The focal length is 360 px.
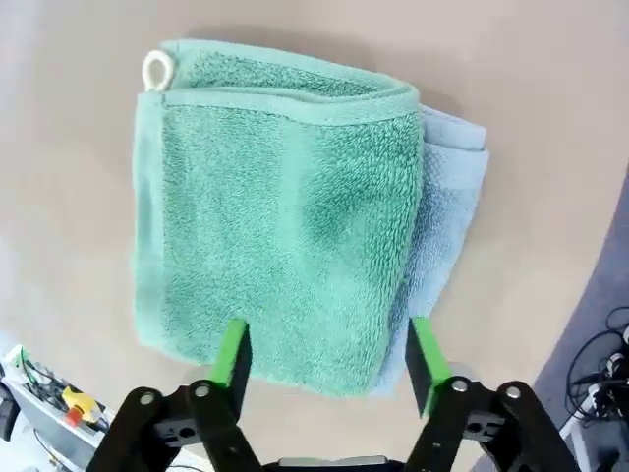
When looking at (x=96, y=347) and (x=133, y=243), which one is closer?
(x=133, y=243)

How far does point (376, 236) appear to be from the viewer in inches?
6.60

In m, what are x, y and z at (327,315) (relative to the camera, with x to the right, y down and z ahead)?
(0.006, 0.040, 0.195)

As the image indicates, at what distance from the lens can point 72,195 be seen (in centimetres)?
27.6

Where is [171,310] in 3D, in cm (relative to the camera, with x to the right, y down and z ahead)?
(-9.3, 4.4, 21.4)

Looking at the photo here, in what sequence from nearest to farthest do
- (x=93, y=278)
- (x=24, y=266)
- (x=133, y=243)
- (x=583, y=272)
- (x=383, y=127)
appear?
(x=383, y=127)
(x=583, y=272)
(x=133, y=243)
(x=93, y=278)
(x=24, y=266)

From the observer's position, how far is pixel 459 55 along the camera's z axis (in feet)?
0.542

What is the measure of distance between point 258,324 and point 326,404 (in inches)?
4.71

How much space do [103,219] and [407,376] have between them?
0.924ft

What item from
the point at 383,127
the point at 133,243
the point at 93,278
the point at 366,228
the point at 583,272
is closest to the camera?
the point at 383,127

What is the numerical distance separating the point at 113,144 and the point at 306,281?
0.189 m

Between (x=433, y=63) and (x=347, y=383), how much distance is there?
19.3cm

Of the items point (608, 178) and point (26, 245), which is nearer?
point (608, 178)

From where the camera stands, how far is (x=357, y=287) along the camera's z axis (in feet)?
0.595

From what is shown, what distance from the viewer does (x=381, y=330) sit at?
7.46 inches

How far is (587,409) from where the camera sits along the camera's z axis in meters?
1.064

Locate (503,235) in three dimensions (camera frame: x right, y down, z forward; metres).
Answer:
(0.113, -0.004, 0.196)

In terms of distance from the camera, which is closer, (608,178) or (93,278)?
(608,178)

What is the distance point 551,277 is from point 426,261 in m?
0.097

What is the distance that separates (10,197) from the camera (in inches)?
12.35

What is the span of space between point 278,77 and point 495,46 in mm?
119

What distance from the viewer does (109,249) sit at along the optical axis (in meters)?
0.285

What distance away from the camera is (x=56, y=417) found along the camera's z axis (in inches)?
28.77
